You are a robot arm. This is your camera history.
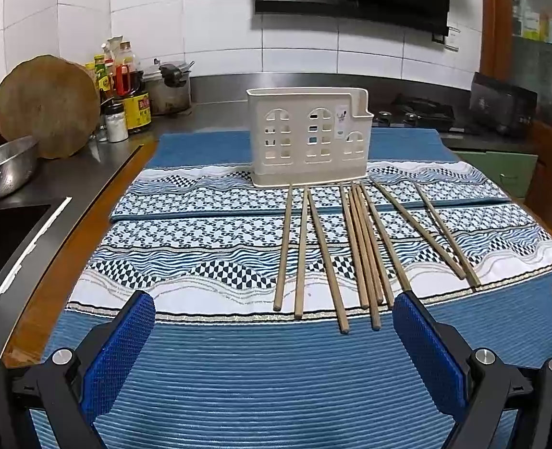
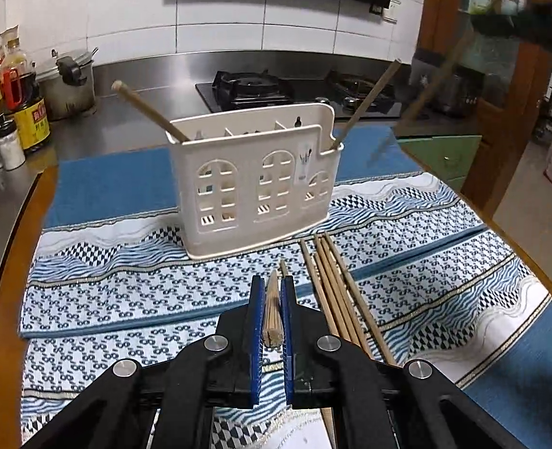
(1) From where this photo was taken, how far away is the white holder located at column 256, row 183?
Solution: 0.293 m
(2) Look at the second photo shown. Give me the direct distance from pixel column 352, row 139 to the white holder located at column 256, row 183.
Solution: 0.347 m
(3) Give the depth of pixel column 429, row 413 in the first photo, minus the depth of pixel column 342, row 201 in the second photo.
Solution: -0.266 m
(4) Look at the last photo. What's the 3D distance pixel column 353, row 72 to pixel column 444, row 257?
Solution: 1.092 m
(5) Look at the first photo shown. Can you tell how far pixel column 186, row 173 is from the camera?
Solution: 0.504 m
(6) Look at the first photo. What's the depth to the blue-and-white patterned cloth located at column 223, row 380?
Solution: 0.203 m
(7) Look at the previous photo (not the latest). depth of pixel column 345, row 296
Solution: 0.275 m
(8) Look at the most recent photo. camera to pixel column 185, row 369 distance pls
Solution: 0.070 m
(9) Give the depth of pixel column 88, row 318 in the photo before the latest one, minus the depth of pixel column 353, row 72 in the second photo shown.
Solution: -0.929 m
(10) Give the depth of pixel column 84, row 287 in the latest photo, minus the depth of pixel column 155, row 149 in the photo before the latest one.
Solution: -0.355 m
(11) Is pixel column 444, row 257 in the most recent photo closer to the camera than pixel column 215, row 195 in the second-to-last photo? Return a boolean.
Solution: true
